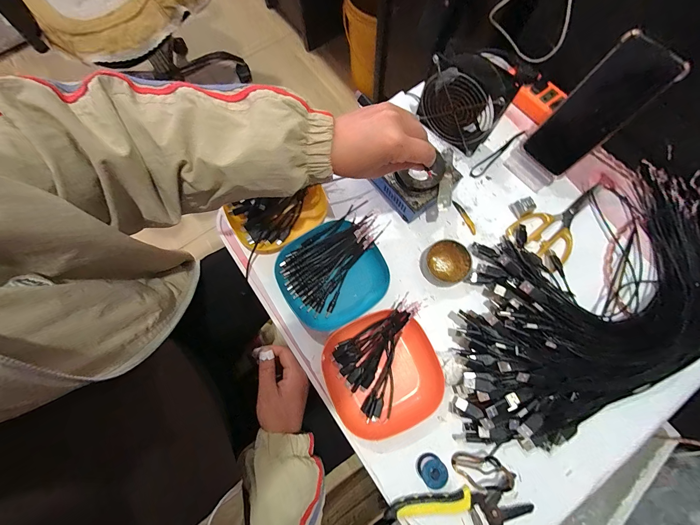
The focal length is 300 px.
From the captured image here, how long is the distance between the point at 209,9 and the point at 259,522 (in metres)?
1.749

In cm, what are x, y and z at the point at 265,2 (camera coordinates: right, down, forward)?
(-36.8, -113.2, 128.8)

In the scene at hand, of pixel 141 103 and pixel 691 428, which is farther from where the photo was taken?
pixel 691 428

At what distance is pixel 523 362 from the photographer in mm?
366

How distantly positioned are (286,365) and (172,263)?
0.663 feet

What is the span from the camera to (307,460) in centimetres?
34.4

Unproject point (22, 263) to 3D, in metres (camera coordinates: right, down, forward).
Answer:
(-0.232, 0.001, 0.210)

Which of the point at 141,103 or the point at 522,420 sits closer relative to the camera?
the point at 141,103

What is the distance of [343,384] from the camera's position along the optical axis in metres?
0.384

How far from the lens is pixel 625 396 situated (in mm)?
371

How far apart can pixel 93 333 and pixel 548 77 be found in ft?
2.208

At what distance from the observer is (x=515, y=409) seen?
350 millimetres

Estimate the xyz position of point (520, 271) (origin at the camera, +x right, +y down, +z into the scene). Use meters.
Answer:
(0.226, 0.011, 0.393)

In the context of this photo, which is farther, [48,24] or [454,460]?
[48,24]

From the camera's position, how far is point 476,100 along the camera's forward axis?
408 mm

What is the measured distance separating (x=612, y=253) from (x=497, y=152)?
22.6 centimetres

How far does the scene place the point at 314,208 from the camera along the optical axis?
0.457 m

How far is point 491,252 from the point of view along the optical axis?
0.420m

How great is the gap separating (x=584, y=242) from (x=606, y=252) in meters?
0.033

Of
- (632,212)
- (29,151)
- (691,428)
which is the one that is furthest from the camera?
(691,428)

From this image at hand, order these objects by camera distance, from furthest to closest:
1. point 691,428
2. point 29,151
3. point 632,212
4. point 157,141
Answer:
point 691,428 → point 632,212 → point 157,141 → point 29,151

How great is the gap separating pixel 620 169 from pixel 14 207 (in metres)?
0.712

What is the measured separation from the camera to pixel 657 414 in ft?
1.232
